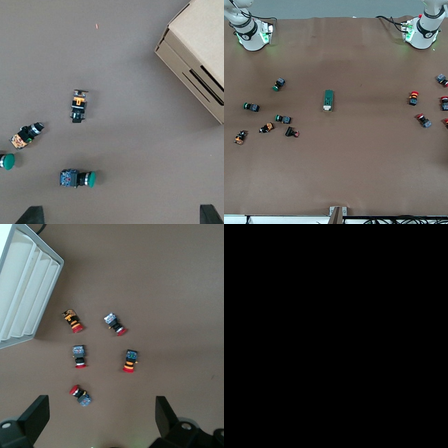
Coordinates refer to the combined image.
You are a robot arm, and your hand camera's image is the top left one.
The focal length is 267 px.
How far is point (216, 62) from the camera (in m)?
0.386
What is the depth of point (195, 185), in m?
0.661
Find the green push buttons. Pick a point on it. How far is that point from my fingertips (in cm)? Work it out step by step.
Where the fingertips would meet: pixel (122, 209), depth ≈ 16.4 cm
Green push buttons: pixel (77, 178), depth ≈ 62.3 cm
Forward = object depth − fingertip depth = 62.3 − 16.4 = 45.9 cm
Right of the fingertips ≈ -13.6 cm
Down from the fingertips ≈ 9.5 cm
Distance = √(forward² + right² + down²) = √(45.9² + (-13.6)² + 9.5²) = 48.8 cm
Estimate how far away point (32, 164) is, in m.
0.644
